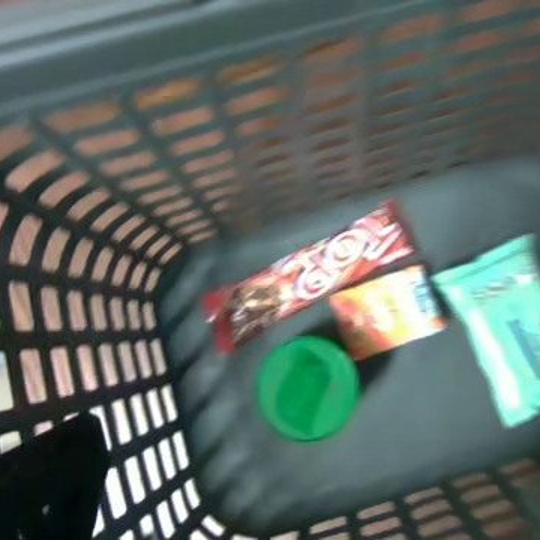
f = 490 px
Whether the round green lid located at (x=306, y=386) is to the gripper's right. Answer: no
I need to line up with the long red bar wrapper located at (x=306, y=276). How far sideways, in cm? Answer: 2.1 cm to the left
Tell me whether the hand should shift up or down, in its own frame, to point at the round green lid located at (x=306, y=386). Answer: down
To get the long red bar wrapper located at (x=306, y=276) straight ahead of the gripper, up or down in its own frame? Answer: down
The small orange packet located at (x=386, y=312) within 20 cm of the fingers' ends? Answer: no
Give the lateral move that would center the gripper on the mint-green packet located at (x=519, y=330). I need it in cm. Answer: 14.1 cm to the right
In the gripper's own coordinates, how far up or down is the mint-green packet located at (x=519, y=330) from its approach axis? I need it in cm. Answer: 13.0 cm down
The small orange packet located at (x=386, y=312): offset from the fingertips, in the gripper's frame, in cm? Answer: 4.0 cm to the right, then 11.7 cm down, then 24.4 cm forward
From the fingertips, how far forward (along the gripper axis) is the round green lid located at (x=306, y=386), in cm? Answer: 17.1 cm
